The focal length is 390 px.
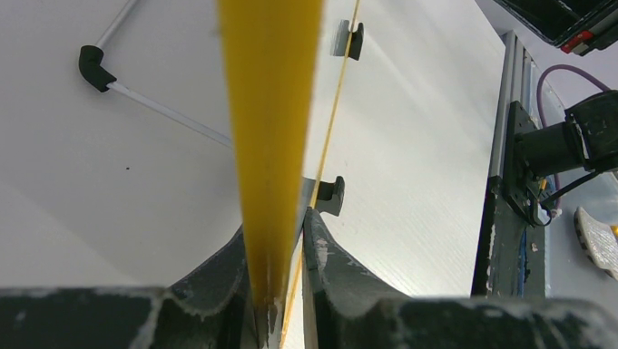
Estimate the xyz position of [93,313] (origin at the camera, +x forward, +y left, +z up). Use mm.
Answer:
(32, 18, -11)

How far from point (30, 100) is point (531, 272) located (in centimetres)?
49.7

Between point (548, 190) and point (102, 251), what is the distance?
0.536 m

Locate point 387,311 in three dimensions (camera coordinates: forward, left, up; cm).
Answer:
(3.6, -0.7, -1.2)

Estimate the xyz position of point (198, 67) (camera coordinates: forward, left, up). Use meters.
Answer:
(0.239, 0.069, 0.067)

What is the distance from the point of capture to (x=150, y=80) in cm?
21.5

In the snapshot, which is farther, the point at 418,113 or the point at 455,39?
the point at 455,39

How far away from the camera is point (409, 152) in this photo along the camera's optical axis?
1.199ft

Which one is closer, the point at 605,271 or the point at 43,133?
the point at 43,133

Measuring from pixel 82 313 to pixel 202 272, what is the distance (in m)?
0.055

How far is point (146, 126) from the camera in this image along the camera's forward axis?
20.7cm

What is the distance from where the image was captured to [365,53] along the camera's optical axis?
14.36 inches

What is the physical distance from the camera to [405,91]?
392mm

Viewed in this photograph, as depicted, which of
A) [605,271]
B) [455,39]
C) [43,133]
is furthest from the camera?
[605,271]

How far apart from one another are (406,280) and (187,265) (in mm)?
180

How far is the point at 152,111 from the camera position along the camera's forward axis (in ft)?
0.693

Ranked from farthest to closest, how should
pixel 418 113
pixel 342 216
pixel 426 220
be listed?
pixel 418 113, pixel 426 220, pixel 342 216

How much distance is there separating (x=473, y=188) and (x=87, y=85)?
37.7 centimetres

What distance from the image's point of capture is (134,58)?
212 mm

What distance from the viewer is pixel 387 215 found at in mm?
320

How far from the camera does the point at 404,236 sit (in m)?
0.326

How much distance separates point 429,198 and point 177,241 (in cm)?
24.4

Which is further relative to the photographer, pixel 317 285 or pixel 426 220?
pixel 426 220
